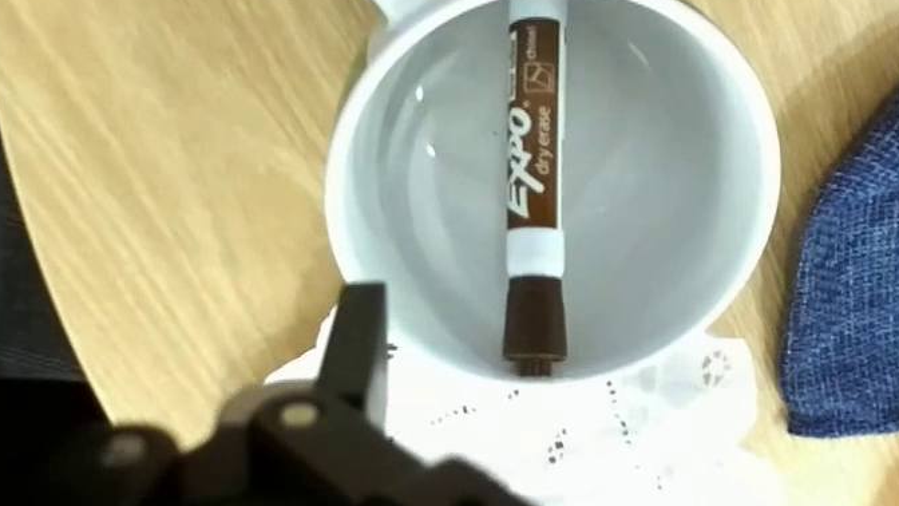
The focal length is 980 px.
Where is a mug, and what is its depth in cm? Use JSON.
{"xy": [673, 181], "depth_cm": 30.8}
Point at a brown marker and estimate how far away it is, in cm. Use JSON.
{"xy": [537, 338], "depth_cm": 25.9}
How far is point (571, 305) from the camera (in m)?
0.305
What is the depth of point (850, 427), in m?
0.390
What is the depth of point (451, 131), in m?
0.317
